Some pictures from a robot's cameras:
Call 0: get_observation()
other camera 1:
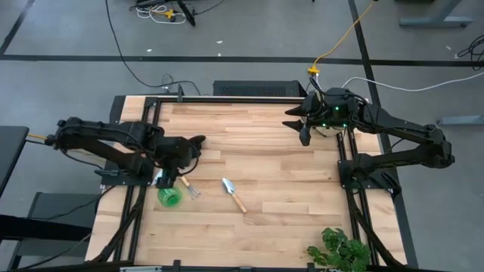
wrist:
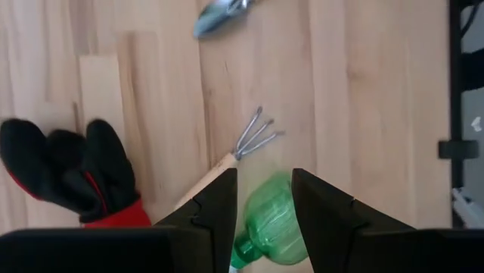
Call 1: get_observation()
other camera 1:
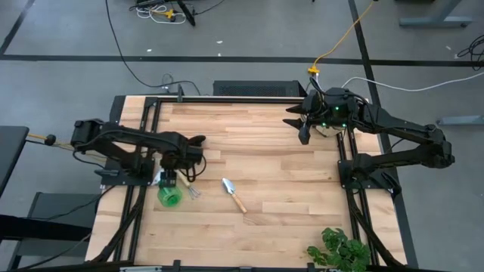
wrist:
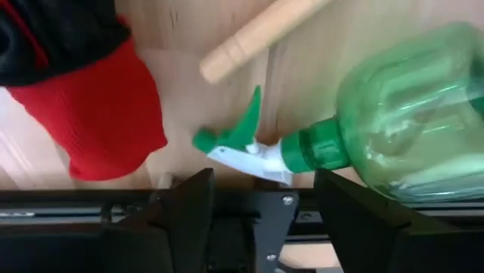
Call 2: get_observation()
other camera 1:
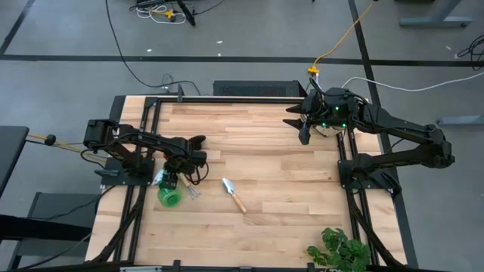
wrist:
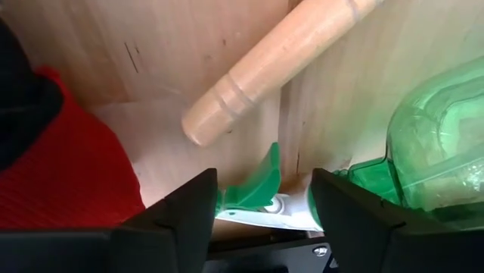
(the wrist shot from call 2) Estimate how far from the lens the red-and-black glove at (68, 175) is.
roughly 7.3 cm
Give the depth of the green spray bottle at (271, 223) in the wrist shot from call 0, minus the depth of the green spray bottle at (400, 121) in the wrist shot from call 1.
12.0 cm
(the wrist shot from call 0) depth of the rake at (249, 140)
roughly 30.0 cm
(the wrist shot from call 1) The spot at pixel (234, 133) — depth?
roughly 16.6 cm
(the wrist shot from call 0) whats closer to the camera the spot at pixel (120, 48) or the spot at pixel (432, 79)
the spot at pixel (120, 48)
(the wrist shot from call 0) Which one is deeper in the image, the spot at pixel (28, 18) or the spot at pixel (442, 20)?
the spot at pixel (442, 20)
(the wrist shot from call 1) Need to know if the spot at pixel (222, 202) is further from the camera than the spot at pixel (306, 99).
yes
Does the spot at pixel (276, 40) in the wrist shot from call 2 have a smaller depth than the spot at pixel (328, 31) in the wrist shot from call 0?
yes
